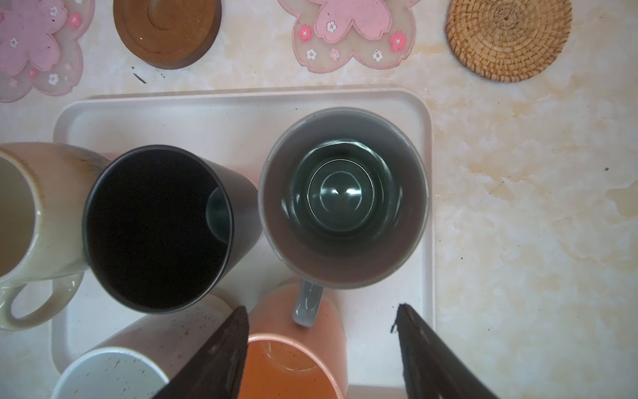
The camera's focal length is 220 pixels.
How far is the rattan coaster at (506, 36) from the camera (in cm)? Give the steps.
Physical size ≈ 10.3 cm
Opposite edges: (448, 40), (566, 40)
Size in pixels = 566 - 448 = 118 px
Depth = focal length × physical size / size in pixels = 220 × 10.3 / 118 = 19.2 cm
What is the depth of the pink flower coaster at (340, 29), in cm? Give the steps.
Physical size ≈ 11.9 cm
Opposite edges: (292, 36), (414, 36)
Size in pixels = 414 - 292 = 122 px
Depth = focal length × physical size / size in pixels = 220 × 11.9 / 122 = 21.5 cm
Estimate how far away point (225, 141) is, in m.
0.225
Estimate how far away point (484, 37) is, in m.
0.206
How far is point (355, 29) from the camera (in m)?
0.219
